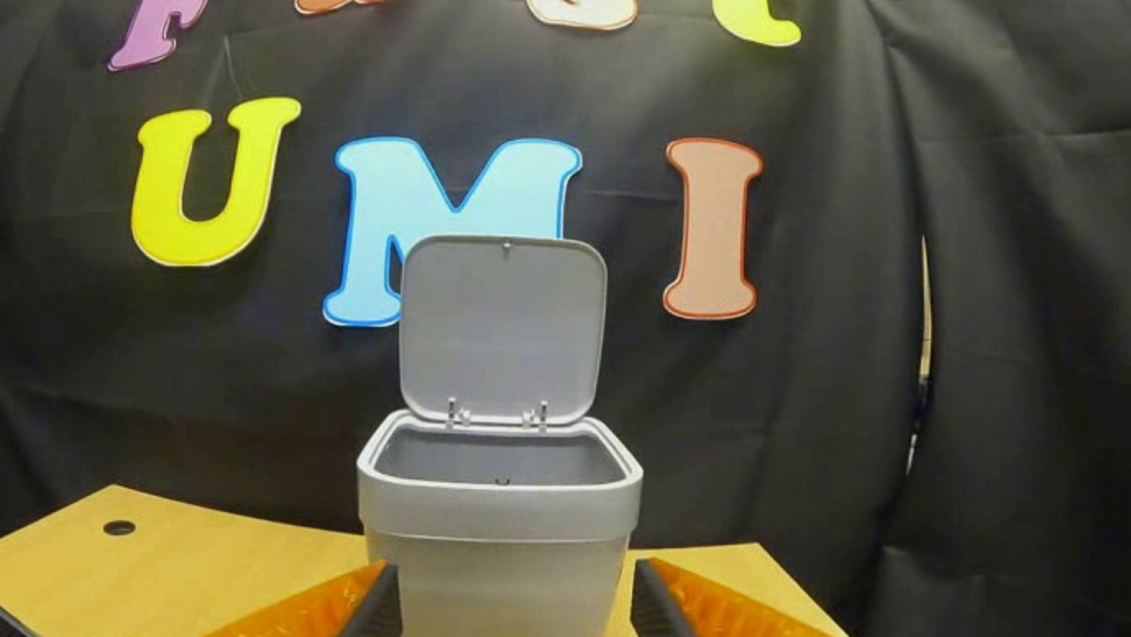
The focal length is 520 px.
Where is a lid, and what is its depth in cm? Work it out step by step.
Location: (501, 332)
Endpoints: (399, 328), (603, 333)
Size in the image = √((603 - 399)² + (333 - 328)²) = 204 px
Real size ≈ 19.2 cm
Depth = focal length · real size / size in the image = 520 · 19.2 / 204 = 48.9 cm
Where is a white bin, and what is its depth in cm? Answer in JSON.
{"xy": [457, 447], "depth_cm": 50.2}
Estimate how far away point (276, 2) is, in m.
0.67
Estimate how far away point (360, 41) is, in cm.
68.0
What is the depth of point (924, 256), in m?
0.64
